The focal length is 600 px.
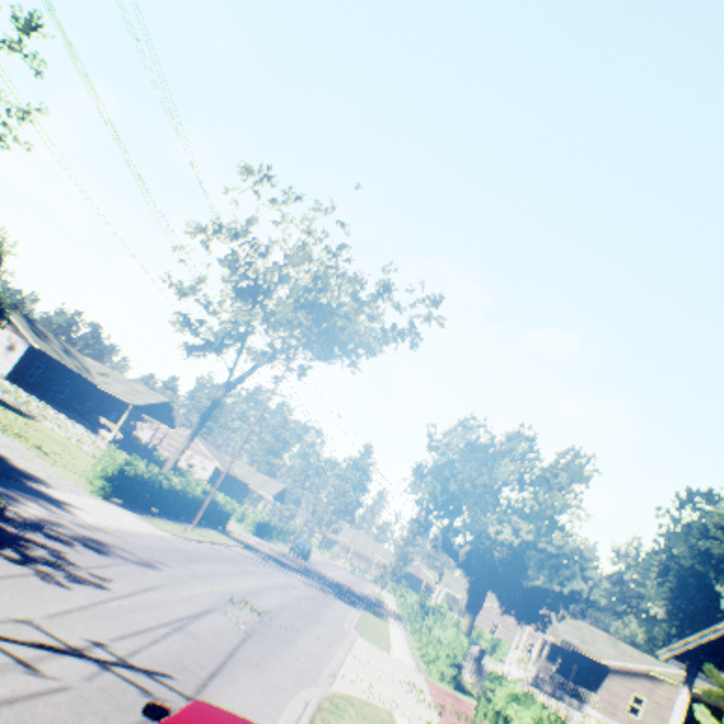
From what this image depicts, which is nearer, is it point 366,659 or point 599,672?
point 366,659

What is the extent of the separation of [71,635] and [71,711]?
264cm

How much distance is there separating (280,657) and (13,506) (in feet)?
27.4

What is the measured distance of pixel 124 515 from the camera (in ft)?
83.6

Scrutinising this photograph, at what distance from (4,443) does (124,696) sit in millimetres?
21666

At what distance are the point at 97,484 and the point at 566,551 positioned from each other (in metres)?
22.8

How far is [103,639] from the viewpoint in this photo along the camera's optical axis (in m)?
10.1

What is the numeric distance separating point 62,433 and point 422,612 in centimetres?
2725

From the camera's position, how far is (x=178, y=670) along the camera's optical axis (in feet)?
33.9

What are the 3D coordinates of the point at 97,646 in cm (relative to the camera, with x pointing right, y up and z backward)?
(-416, -455, -962)

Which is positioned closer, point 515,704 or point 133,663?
point 133,663

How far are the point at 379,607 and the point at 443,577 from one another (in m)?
30.4

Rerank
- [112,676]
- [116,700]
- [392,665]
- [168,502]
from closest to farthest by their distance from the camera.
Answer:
[116,700] < [112,676] < [392,665] < [168,502]

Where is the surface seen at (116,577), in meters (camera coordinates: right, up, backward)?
(-5.86, -5.25, -14.63)

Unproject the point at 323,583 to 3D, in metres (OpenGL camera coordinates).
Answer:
(-2.77, -17.00, -45.21)

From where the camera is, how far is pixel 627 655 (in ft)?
151

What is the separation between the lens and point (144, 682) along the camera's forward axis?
9.12 meters

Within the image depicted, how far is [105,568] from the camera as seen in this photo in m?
15.0

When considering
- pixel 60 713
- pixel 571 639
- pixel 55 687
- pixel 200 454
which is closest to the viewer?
pixel 60 713

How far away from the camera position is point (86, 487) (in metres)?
27.2

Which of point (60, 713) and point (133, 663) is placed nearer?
point (60, 713)

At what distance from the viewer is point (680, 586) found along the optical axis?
62443 millimetres

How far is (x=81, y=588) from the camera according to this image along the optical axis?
40.3ft
